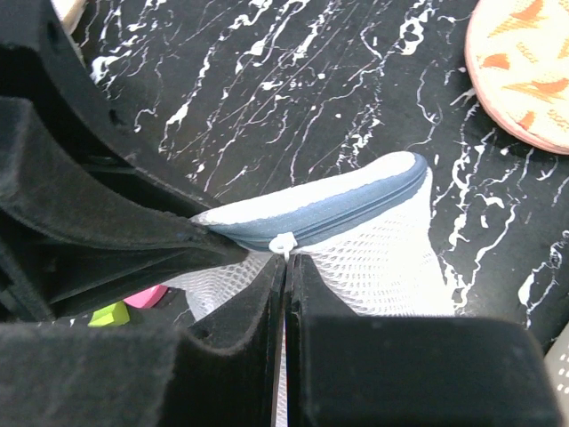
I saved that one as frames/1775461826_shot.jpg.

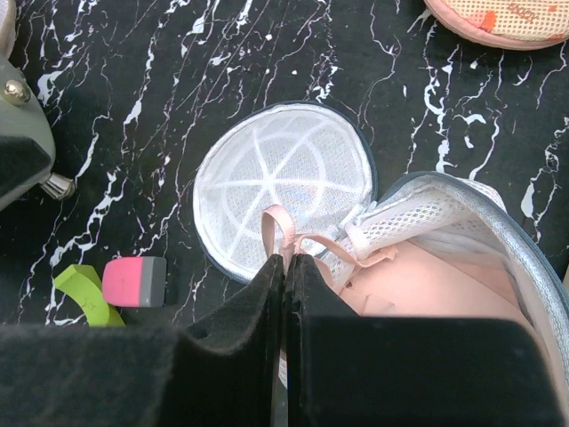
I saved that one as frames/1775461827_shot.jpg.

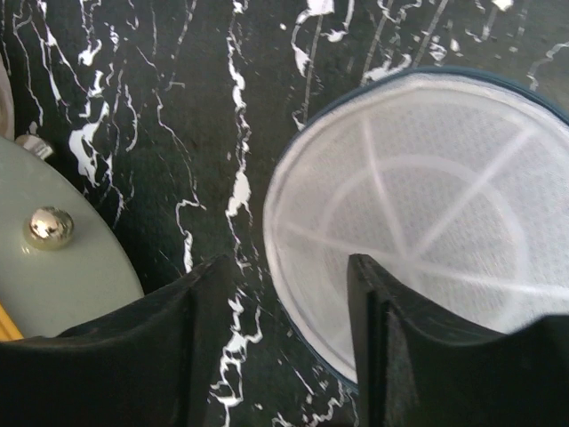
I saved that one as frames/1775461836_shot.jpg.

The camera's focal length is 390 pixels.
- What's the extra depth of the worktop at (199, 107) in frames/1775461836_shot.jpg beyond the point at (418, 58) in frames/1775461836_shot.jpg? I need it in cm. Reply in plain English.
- The worktop at (199, 107) in frames/1775461836_shot.jpg is more remote from the camera than the point at (418, 58) in frames/1775461836_shot.jpg by 5.5 centimetres.
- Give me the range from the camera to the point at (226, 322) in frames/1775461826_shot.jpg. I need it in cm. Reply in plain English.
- The estimated depth of the point at (226, 322) in frames/1775461826_shot.jpg from the camera is 8.1 centimetres.
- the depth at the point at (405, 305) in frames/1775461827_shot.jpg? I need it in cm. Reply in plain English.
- The range from the camera to the point at (405, 305) in frames/1775461827_shot.jpg is 24.2 centimetres.
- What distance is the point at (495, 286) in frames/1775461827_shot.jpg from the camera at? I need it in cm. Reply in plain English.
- The estimated depth of the point at (495, 286) in frames/1775461827_shot.jpg from the camera is 22.9 centimetres.
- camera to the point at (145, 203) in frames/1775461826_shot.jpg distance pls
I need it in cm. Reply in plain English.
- The point at (145, 203) in frames/1775461826_shot.jpg lies at roughly 14.2 centimetres from the camera.
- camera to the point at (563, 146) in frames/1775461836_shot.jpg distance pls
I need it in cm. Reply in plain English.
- The depth of the point at (563, 146) in frames/1775461836_shot.jpg is 13.3 centimetres.
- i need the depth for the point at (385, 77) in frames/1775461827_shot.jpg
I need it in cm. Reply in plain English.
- From the lens, the point at (385, 77) in frames/1775461827_shot.jpg is about 33.1 centimetres away.
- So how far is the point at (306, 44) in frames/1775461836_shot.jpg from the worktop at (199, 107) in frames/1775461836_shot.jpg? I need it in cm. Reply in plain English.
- The Euclidean distance from the point at (306, 44) in frames/1775461836_shot.jpg to the worktop at (199, 107) in frames/1775461836_shot.jpg measures 7.2 centimetres.
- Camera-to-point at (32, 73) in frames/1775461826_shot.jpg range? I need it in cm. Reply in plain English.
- Relative to the camera, the point at (32, 73) in frames/1775461826_shot.jpg sits at a depth of 9.2 centimetres.
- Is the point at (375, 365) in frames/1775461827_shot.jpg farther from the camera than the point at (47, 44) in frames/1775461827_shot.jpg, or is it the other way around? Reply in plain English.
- Depth comparison of the point at (375, 365) in frames/1775461827_shot.jpg and the point at (47, 44) in frames/1775461827_shot.jpg: the farther is the point at (47, 44) in frames/1775461827_shot.jpg.
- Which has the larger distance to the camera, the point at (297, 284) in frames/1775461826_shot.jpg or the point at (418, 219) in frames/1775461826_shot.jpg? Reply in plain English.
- Between the point at (297, 284) in frames/1775461826_shot.jpg and the point at (418, 219) in frames/1775461826_shot.jpg, the one lying at greater depth is the point at (418, 219) in frames/1775461826_shot.jpg.
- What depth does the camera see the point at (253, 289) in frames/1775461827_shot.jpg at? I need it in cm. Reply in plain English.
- The point at (253, 289) in frames/1775461827_shot.jpg is at a depth of 10.4 centimetres.
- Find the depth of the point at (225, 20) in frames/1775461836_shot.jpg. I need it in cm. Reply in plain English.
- From where the picture was taken, the point at (225, 20) in frames/1775461836_shot.jpg is about 20.6 centimetres away.
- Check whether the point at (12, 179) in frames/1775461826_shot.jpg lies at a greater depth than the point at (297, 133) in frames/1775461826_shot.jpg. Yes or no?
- no
